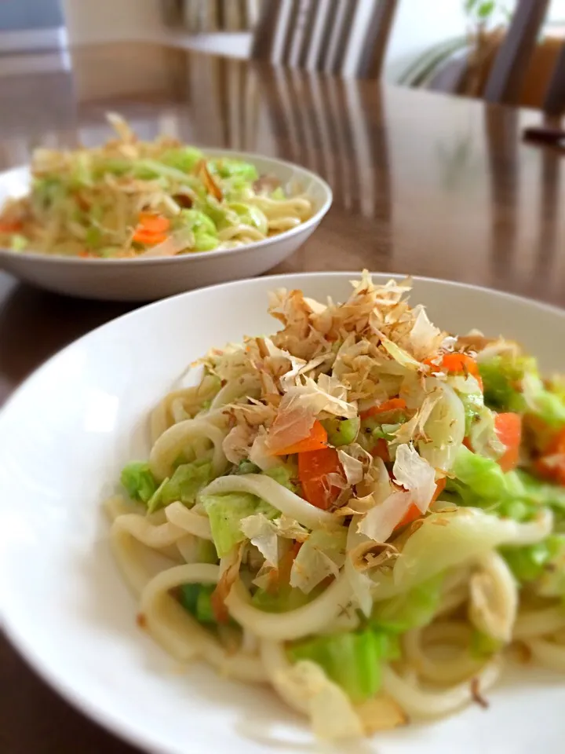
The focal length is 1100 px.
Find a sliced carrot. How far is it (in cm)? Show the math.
Location: (318, 476)
Opposite edges: (318, 450), (318, 507)
Size in pixels = 507 − 450 = 57 px
Physical size ≈ 2.0 cm
Distance from the camera = focal length × physical size ÷ size in pixels = 1100 × 2.0 ÷ 57 = 38.6 cm
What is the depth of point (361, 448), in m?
0.384
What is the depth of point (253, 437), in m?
0.397
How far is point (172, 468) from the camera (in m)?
0.418
